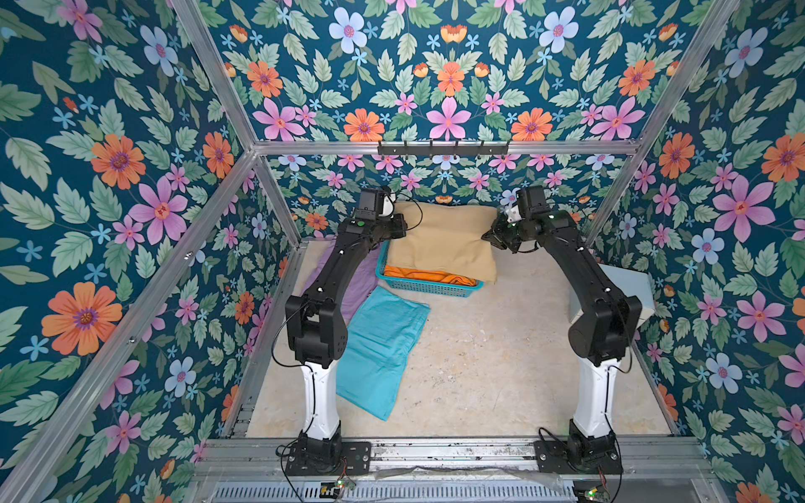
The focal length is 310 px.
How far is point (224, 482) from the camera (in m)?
0.723
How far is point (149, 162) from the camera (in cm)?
63.0
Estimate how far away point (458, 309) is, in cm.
103.5
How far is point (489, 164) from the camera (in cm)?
102.6
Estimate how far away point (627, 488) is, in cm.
72.0
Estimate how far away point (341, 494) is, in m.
0.709
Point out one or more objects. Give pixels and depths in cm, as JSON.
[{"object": "white perforated front rail", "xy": [410, 491], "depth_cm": 71.3}]
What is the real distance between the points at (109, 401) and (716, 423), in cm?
128.1
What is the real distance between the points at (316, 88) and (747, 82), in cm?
100.5
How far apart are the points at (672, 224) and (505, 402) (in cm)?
67.6
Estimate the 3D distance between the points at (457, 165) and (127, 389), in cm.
98.7
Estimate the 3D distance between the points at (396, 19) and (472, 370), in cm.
91.8
